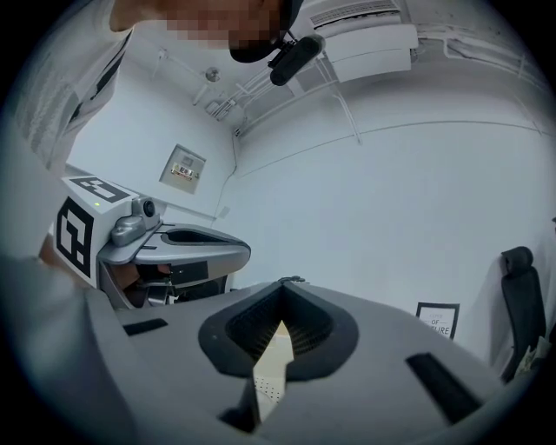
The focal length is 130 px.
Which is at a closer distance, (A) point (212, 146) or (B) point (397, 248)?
(B) point (397, 248)

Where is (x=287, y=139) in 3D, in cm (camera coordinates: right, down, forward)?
(8.9, -89.9, 135.4)

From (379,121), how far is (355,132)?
23.7 cm

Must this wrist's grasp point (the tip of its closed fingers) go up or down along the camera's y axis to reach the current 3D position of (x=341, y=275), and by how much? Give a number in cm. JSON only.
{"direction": "down", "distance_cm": 30.5}

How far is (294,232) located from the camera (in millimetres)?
1033

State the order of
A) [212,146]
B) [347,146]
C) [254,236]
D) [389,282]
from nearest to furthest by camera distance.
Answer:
[389,282]
[347,146]
[254,236]
[212,146]

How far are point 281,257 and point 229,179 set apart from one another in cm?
136.3

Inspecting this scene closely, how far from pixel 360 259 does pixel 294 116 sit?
168.0 cm

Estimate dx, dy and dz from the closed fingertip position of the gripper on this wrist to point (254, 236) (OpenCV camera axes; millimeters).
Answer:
(-234, 129, 1170)

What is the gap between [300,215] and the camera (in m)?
1.04

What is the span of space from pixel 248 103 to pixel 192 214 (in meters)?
1.65

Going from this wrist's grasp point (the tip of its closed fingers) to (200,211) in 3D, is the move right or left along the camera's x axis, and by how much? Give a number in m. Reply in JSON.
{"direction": "left", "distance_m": 0.968}

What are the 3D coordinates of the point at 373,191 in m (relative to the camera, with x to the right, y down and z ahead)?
(0.617, -0.177, 0.744)

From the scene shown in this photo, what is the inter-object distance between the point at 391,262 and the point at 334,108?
4.858 ft

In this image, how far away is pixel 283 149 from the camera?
1.35 metres

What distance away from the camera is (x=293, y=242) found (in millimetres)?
1014

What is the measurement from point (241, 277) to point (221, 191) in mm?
1164

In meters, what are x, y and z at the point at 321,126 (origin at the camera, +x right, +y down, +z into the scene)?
(0.423, -0.916, 1.110)

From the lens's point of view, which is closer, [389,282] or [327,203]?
[389,282]

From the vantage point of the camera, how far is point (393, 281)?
0.55 meters

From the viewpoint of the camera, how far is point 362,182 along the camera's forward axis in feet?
2.62

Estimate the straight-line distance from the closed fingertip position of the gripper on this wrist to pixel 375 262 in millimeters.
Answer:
812

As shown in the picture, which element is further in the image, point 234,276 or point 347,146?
point 234,276

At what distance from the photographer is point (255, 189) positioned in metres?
1.45

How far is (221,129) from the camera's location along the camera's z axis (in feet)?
5.62

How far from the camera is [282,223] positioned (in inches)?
43.99

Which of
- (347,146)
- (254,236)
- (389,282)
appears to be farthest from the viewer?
(254,236)
